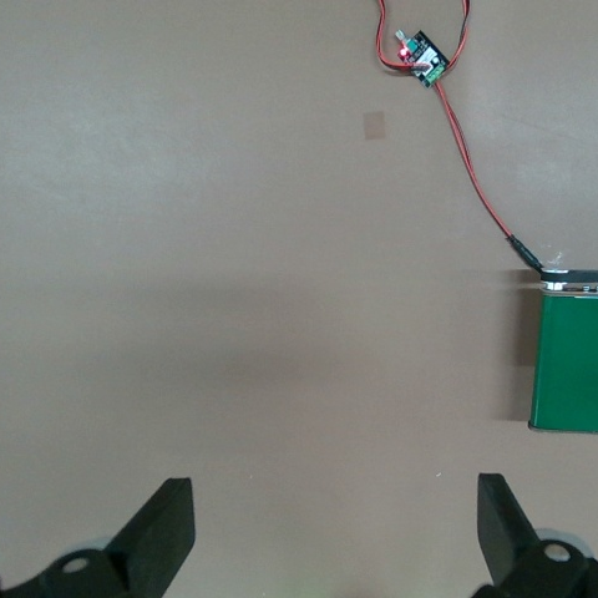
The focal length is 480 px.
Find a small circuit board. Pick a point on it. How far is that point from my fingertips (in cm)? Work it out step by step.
Where the fingertips would meet: pixel (338, 486), depth ≈ 16.4 cm
Small circuit board: pixel (419, 50), depth ≈ 51.7 cm
Ahead = object depth - fingertip depth = 51.7 - 16.4 = 35.3 cm
Right of the fingertips ≈ 6.4 cm
Down from the fingertips ≈ -33.6 cm
Straight-line distance = √(ahead² + right² + down²) = √(35.3² + 6.4² + (-33.6)²) = 49.2 cm
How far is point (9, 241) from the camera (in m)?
0.60
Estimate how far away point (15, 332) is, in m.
0.62
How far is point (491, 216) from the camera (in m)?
0.56
